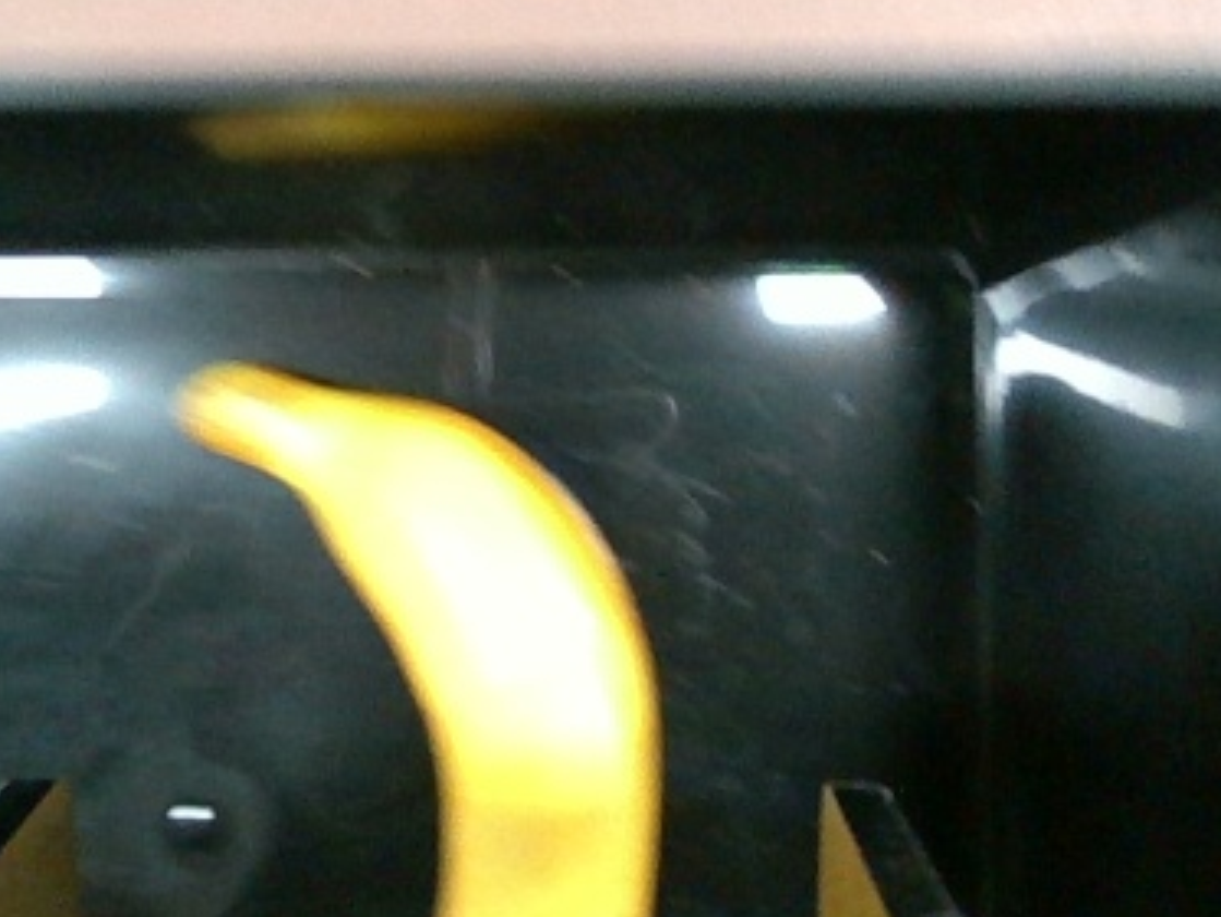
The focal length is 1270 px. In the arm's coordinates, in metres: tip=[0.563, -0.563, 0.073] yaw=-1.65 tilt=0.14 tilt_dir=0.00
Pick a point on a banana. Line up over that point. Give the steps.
Banana: pixel (499, 597)
Spot straight below the gripper: (465, 780)
Gap right in the image ≈ 0.006 m
Gap up in the image ≈ 0.029 m
Image right, in the arm's axes = (cos(yaw), sin(yaw)) = (cos(-1.65), sin(-1.65)) = (-0.079, -0.997)
Image up, in the arm's axes = (-sin(yaw), cos(yaw)) = (0.997, -0.079)
Move = gap right × image right + gap up × image up = 0.006 × (-0.079, -0.997) + 0.029 × (0.997, -0.079) = (0.028, -0.008) m
New position = tip + move = (0.563, -0.563) + (0.028, -0.008) = (0.591, -0.571) m
Distance to move = √(0.028² + (-0.008)²) = 0.029 m
Lined up already (within 0.02 m)? 0.029 ≥ 0.02, so no
